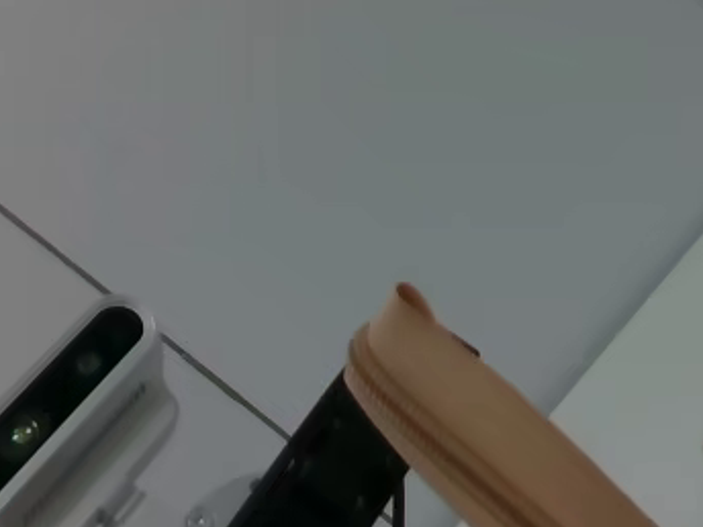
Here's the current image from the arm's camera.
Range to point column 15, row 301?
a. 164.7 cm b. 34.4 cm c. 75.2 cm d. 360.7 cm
c
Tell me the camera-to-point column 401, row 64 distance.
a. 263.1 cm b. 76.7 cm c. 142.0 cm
b
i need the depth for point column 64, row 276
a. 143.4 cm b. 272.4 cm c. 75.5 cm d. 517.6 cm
c
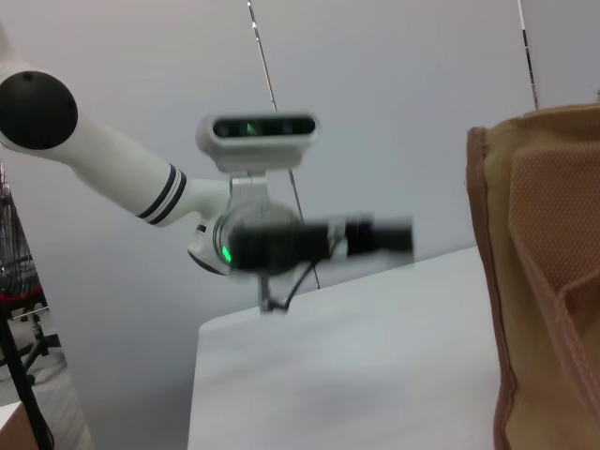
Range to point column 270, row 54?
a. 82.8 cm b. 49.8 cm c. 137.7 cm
a
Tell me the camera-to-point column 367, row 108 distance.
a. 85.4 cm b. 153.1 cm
a
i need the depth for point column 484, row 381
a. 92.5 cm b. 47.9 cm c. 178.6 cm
b
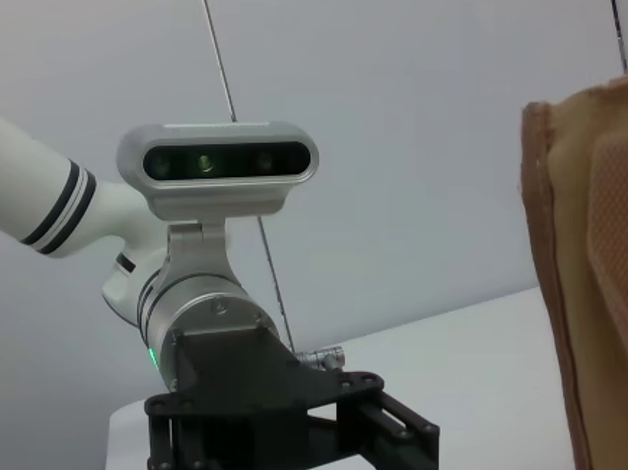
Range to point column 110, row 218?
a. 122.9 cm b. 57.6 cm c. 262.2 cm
b
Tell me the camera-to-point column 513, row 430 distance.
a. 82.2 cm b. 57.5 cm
b
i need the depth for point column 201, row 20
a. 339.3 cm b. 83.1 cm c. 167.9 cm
b
